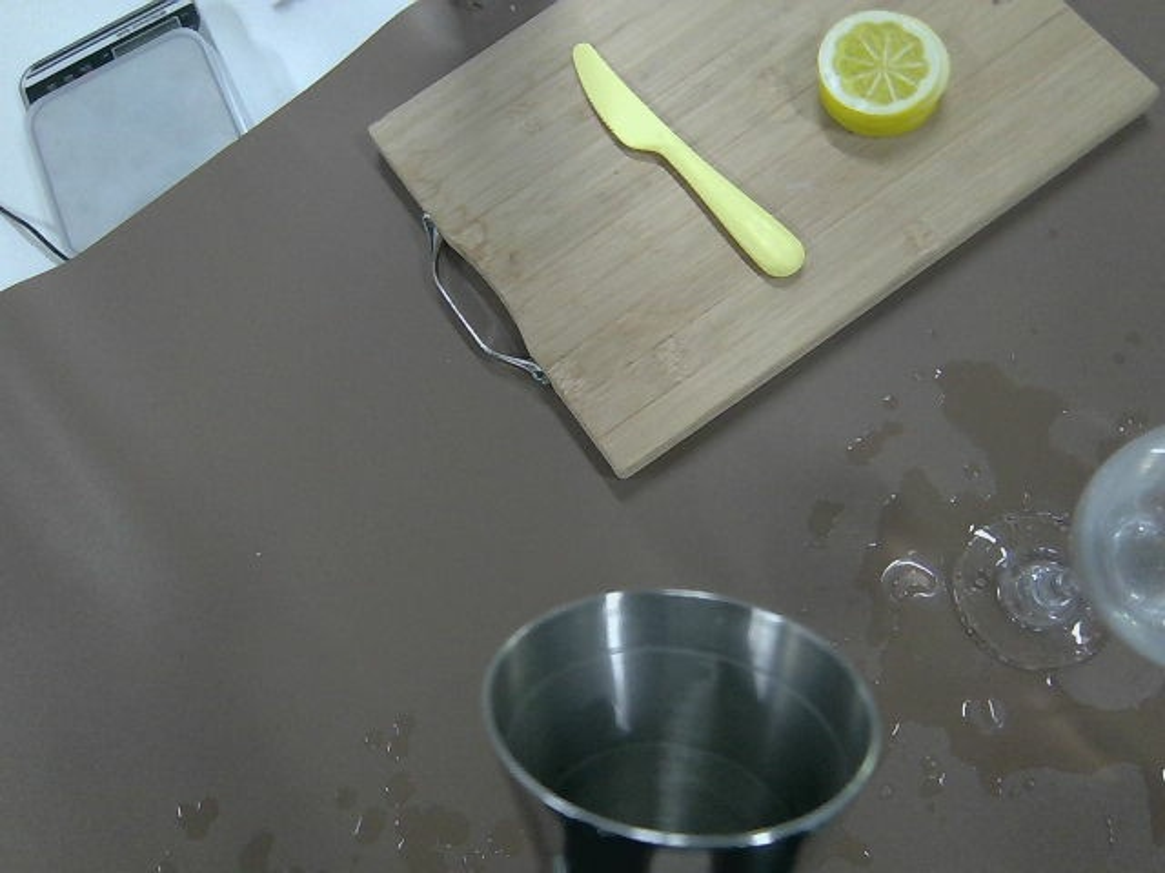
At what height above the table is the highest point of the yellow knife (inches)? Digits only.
1.0
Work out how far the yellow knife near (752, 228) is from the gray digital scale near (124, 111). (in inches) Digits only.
18.0
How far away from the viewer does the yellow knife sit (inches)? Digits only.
16.2
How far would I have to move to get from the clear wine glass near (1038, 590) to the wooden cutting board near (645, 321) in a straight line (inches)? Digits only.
8.5
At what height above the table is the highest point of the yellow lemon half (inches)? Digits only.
1.5
